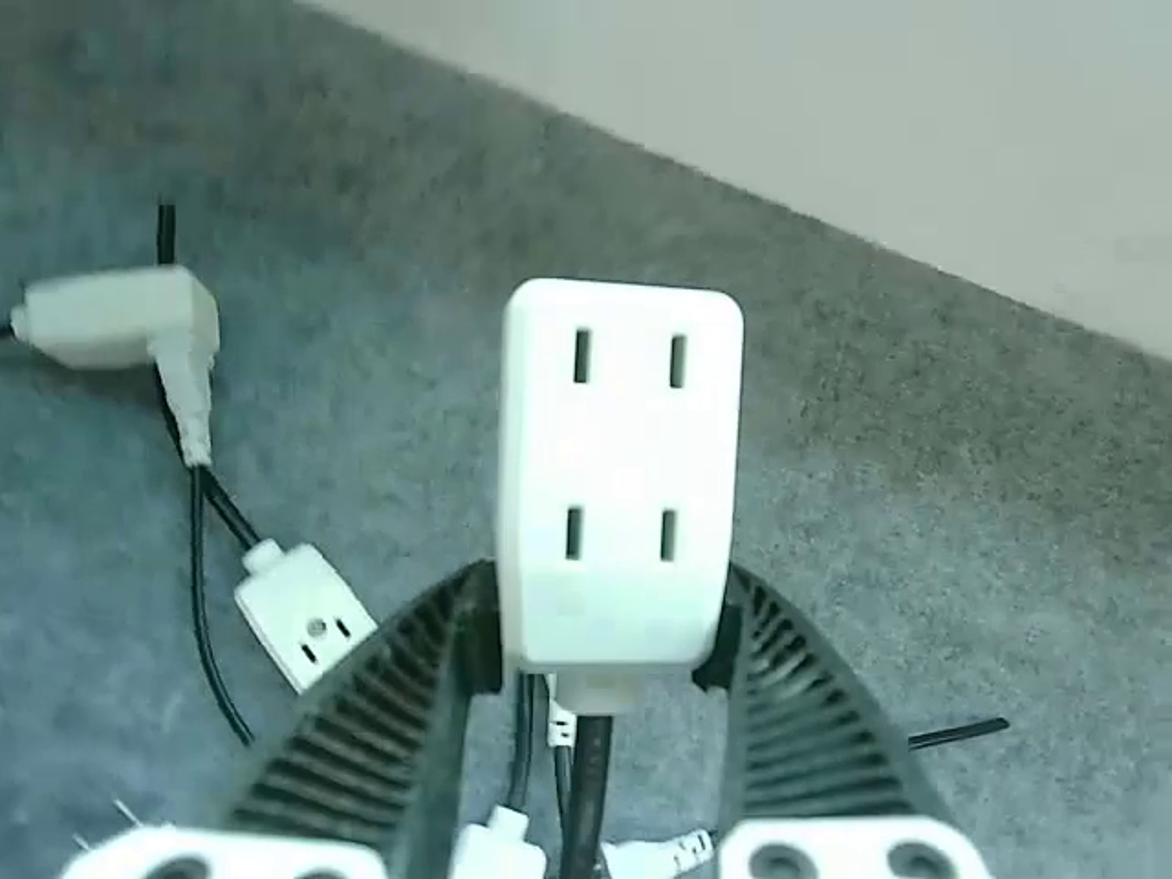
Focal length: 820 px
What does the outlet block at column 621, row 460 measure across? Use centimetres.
3.2 centimetres
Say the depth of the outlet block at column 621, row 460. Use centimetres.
11.1 centimetres
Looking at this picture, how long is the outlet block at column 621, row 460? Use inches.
2.0 inches
